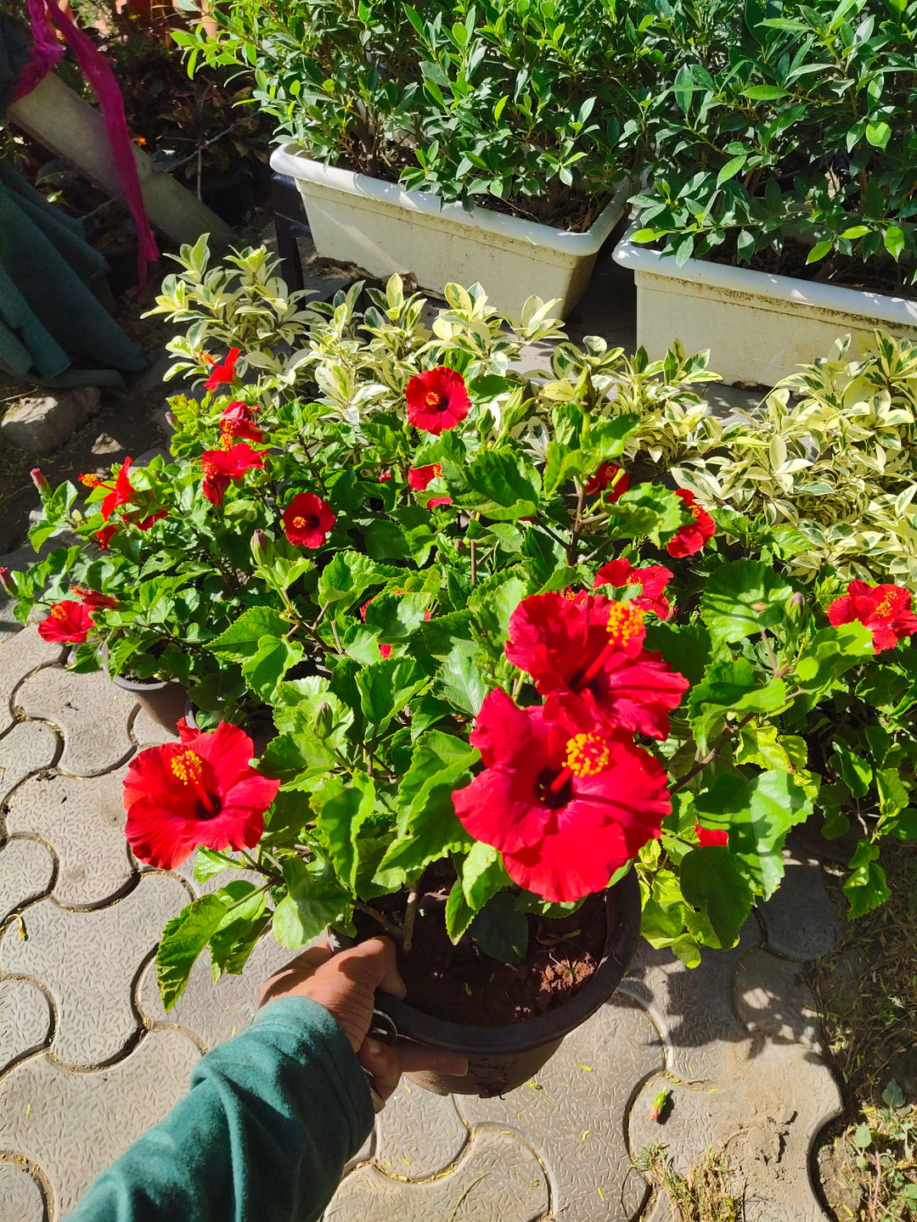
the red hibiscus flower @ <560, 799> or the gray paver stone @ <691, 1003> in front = The red hibiscus flower
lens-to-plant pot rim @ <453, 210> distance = 5ft
